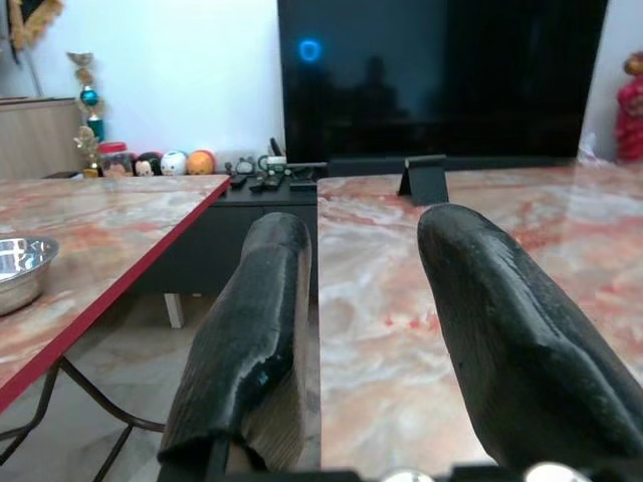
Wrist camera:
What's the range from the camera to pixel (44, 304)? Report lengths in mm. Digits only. 425
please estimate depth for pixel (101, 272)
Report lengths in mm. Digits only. 492
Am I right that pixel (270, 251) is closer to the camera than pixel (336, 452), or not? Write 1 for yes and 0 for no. 1
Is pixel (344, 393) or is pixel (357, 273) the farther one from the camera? pixel (357, 273)
